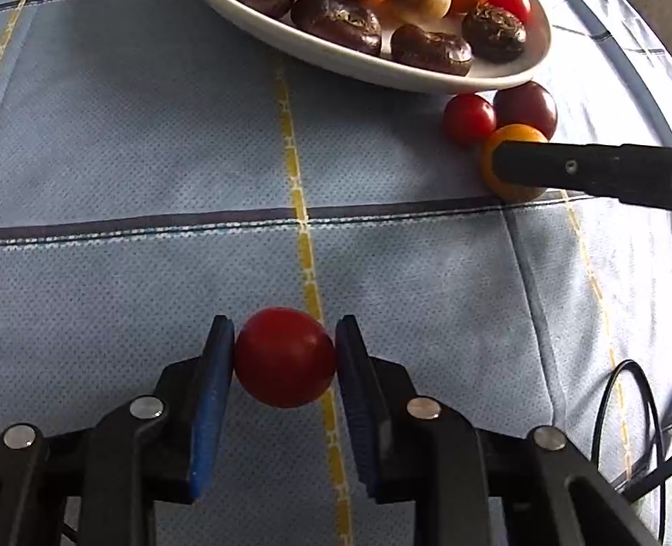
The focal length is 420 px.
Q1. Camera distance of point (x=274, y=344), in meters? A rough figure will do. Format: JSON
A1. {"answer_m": 0.11}

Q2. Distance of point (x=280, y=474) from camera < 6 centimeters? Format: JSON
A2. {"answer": false}

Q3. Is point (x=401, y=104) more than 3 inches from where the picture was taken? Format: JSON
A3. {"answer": true}

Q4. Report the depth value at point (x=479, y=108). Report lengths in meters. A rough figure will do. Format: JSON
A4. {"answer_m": 0.19}

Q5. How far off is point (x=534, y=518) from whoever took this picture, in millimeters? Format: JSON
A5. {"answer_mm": 61}

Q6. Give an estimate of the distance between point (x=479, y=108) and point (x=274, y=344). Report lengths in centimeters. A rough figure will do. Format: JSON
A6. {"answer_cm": 15}

